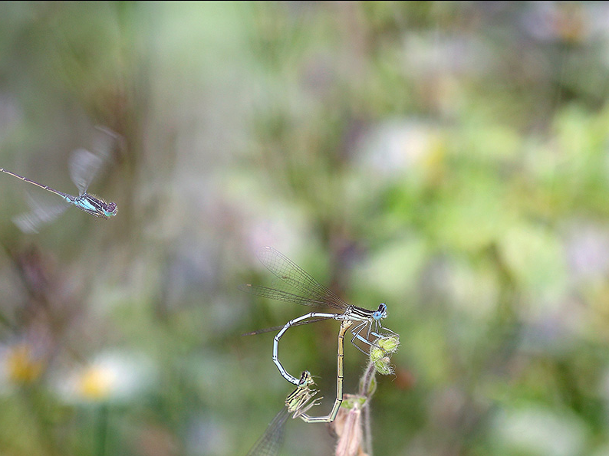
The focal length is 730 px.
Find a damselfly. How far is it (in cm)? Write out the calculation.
Position in the image: (315, 298)
Endpoints: (257, 251), (366, 353)
Size in pixels = √((366 − 257)² + (353 − 251)²) = 149 px
Actual size ≈ 2.7 cm
Depth = focal length × actual size ÷ size in pixels = 730 × 2.7 ÷ 149 = 13.2 cm
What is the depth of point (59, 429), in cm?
20.6
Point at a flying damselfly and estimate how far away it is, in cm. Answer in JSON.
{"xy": [80, 177], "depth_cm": 13.9}
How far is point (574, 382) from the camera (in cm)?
20.6
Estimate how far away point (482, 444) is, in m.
0.202
